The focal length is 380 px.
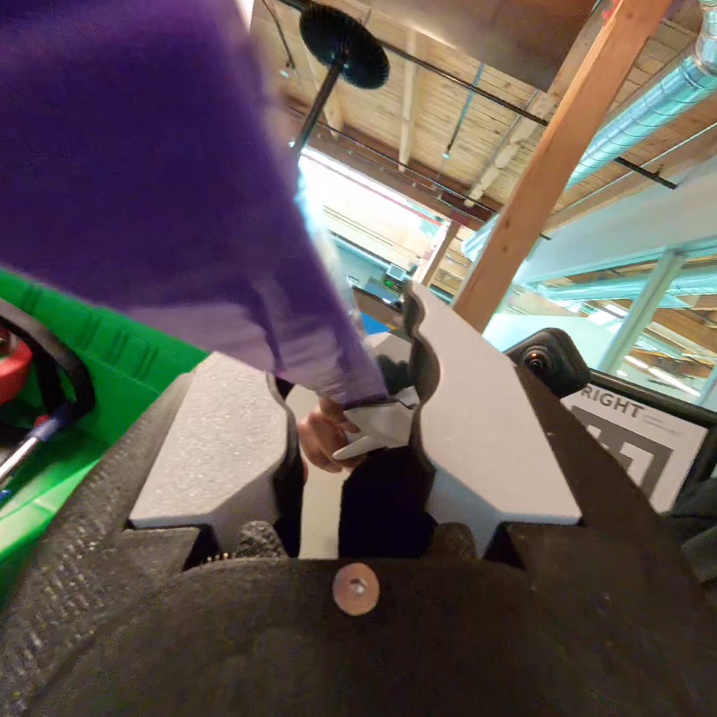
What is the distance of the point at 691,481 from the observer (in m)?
0.539

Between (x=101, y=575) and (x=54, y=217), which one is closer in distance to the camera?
(x=54, y=217)

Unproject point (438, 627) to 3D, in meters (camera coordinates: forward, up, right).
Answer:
(0.049, -0.032, 0.010)

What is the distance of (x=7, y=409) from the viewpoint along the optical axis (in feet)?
0.828

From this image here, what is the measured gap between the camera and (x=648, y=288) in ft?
9.119

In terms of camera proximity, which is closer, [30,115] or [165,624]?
[30,115]

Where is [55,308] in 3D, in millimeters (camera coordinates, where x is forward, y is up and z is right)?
(267, 37, -215)

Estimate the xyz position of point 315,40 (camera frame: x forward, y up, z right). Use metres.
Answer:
(1.445, 1.295, -0.174)

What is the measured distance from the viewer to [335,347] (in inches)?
3.23

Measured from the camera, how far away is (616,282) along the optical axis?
387.2 centimetres

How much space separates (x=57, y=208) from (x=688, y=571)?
0.299 feet

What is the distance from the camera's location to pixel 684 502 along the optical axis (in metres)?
0.398

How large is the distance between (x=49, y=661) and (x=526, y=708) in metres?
0.057

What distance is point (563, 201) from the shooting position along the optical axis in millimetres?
4859

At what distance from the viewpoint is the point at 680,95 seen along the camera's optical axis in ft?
5.743

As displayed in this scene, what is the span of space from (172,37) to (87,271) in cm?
2.7

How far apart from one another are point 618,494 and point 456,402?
32 millimetres

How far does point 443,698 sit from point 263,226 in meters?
0.055

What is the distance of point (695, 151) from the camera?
2847 mm
